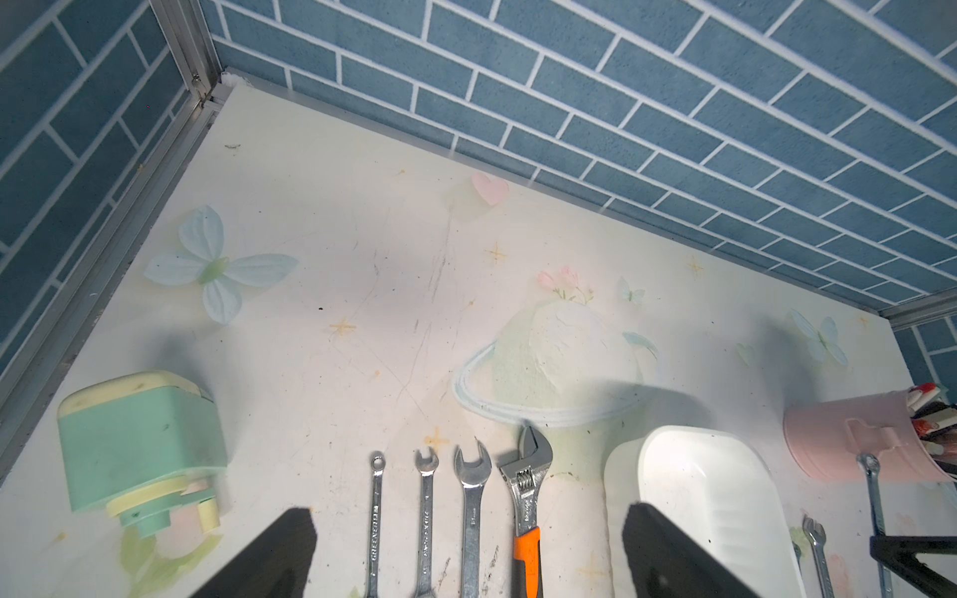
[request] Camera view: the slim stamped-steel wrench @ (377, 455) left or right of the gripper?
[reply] left
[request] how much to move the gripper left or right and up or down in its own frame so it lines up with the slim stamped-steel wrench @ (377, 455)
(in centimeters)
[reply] left by 8.0 cm, down by 14.6 cm
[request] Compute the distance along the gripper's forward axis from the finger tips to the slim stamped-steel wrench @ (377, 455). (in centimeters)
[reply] around 15.1 cm
